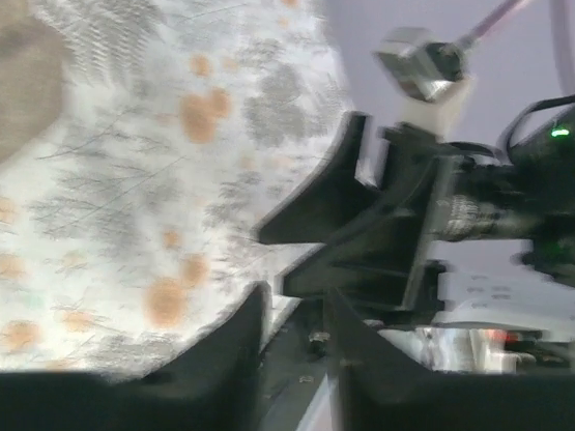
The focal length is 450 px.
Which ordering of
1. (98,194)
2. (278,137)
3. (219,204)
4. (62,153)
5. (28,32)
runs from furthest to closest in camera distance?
(278,137)
(219,204)
(98,194)
(62,153)
(28,32)

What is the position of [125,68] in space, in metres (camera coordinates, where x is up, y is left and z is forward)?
(0.117, 0.129, 0.364)

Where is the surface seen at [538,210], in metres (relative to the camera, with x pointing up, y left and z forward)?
(0.003, -0.170, 0.294)

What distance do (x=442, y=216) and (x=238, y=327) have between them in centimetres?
21.2

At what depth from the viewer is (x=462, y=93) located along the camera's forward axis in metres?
0.27

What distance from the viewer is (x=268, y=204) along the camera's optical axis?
51.4cm

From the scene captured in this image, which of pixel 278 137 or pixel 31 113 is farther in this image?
pixel 278 137

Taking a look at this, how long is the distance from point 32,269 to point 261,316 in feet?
0.76

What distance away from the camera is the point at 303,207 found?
1.091ft

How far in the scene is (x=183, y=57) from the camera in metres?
0.42

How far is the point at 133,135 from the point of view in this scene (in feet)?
1.19

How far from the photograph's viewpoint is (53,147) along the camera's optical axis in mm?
305

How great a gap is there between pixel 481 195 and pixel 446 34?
1.599 ft

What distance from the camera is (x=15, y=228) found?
27.8cm

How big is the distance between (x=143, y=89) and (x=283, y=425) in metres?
0.37

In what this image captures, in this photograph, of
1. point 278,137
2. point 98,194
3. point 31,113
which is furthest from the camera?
point 278,137

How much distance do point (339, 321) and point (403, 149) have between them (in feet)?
0.62

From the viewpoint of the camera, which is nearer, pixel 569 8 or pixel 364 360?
pixel 364 360

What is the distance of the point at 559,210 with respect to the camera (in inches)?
11.20

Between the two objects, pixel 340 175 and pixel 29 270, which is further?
pixel 340 175

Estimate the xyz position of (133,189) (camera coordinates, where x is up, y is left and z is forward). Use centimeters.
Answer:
(2.0, 12.1, 35.6)

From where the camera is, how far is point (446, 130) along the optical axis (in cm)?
27.0

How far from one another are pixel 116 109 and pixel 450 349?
989mm
